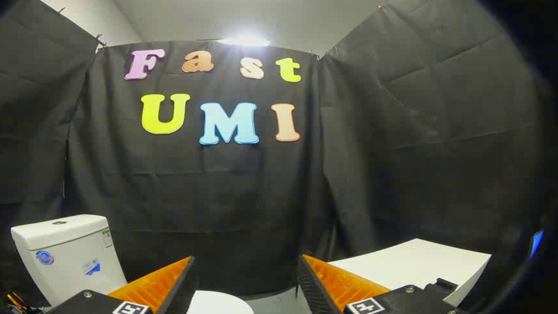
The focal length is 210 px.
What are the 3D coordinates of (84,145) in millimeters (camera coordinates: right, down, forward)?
(-1171, -103, 847)

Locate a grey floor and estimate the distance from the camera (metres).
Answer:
(271, 311), 0.941 metres

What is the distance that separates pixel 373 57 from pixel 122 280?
1.759 metres

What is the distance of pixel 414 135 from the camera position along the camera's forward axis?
83.1 centimetres

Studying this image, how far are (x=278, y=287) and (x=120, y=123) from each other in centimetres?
163.7

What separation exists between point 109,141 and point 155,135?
311 mm

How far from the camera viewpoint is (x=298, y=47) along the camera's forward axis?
2330 millimetres

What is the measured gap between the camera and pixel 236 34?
2038 millimetres

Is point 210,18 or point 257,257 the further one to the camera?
point 210,18

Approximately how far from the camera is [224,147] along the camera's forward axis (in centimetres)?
121.6

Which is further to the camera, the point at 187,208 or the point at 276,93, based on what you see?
the point at 276,93

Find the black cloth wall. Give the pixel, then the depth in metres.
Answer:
(193, 207), 1.092 metres

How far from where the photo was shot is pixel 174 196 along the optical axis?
3.494 feet

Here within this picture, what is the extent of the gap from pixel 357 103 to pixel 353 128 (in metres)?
0.183

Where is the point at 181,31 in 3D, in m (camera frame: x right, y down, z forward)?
(-1.068, -1.741, 1.807)

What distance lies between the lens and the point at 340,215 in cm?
115.2

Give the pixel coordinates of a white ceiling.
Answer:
[284,1]

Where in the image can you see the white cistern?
(66, 253)

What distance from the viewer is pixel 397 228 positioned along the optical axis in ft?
2.791

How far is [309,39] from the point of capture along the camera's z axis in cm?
216.8
